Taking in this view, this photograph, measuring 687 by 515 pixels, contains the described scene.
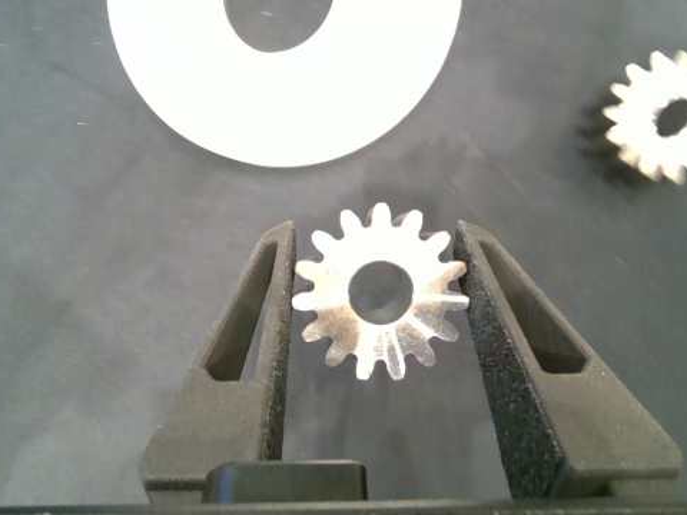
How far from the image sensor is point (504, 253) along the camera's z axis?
0.103 meters

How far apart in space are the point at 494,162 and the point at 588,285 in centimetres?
6.3

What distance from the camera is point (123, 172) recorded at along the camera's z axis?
0.661ft

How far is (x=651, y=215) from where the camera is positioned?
0.183 m

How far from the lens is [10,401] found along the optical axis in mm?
219

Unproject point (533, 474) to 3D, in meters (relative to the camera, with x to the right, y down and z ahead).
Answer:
(0.030, 0.034, 0.073)

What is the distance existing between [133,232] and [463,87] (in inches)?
6.01

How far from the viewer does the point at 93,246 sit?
20.7 centimetres

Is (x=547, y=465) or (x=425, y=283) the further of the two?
(x=425, y=283)

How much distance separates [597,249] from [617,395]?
131mm

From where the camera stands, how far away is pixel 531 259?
189 mm

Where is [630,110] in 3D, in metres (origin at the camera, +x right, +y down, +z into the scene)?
(0.099, -0.051, 0.161)

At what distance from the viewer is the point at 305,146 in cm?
18.6

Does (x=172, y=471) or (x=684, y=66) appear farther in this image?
(x=684, y=66)

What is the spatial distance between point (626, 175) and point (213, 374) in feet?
0.580

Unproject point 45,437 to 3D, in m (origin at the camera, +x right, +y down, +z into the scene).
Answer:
(-0.143, 0.086, 0.219)

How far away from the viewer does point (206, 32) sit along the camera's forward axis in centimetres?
18.4

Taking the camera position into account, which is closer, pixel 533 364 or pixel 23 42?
pixel 533 364

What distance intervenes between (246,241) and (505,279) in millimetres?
125

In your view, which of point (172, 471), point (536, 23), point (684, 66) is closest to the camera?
point (172, 471)

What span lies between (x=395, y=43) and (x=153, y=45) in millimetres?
98

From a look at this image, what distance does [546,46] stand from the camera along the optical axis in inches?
7.13

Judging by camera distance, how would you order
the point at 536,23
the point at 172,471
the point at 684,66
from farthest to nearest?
the point at 536,23
the point at 684,66
the point at 172,471
